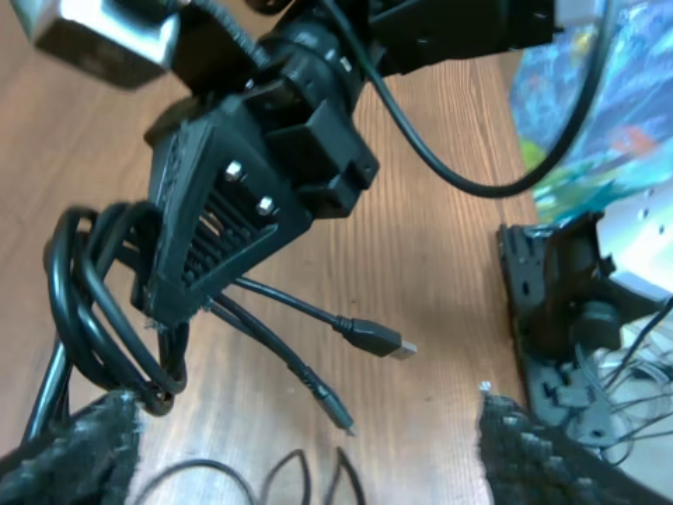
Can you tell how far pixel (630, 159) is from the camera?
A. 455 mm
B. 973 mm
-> B. 973 mm
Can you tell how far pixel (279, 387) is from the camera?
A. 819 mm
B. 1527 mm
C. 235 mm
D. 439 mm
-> D. 439 mm
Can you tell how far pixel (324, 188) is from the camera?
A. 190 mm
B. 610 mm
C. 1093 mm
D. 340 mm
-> A. 190 mm
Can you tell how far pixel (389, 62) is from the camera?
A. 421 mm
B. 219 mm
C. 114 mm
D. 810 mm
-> B. 219 mm
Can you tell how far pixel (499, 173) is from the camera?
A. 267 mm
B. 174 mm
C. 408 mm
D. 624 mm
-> D. 624 mm
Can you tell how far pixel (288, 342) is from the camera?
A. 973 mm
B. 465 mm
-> B. 465 mm
